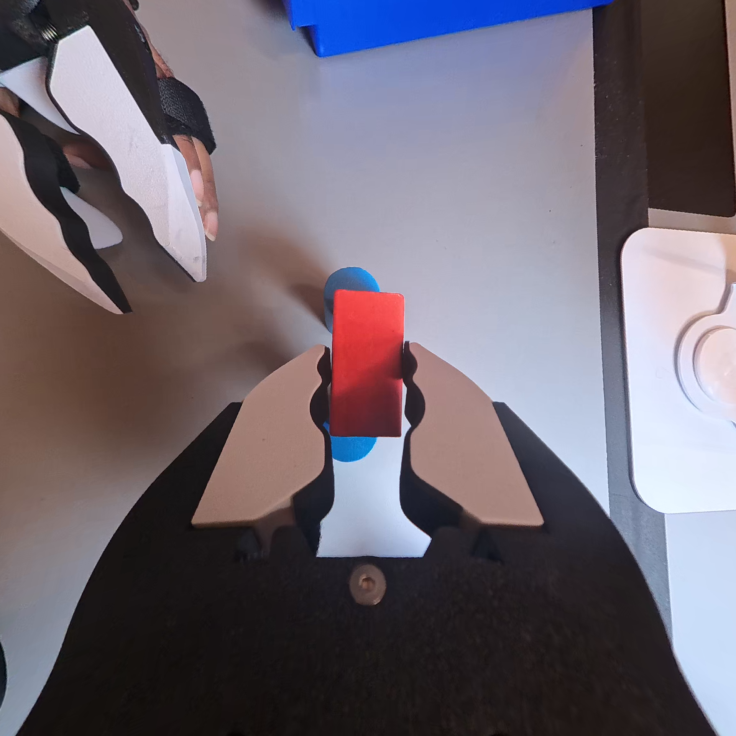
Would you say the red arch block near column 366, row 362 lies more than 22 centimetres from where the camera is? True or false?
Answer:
false
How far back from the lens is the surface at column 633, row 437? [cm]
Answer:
I'd say 23.8 centimetres.
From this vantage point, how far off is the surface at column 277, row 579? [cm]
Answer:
I'd estimate 5.0 centimetres.
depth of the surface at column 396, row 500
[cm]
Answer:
Around 21.6 centimetres.
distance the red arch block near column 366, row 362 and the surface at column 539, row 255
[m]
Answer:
0.199 metres
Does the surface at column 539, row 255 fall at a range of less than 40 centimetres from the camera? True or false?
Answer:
true
